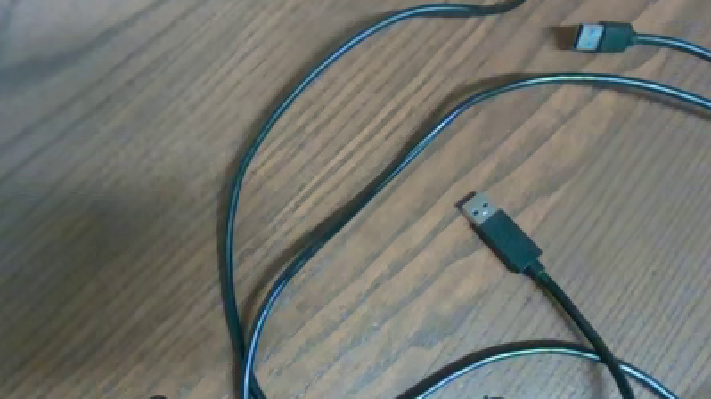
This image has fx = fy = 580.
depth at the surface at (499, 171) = 278 millimeters
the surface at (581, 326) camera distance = 254 millimeters
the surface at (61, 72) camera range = 276 millimeters
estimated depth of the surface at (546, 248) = 267 millimeters
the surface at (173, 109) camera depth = 275 millimeters
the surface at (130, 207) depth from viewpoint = 258 millimeters
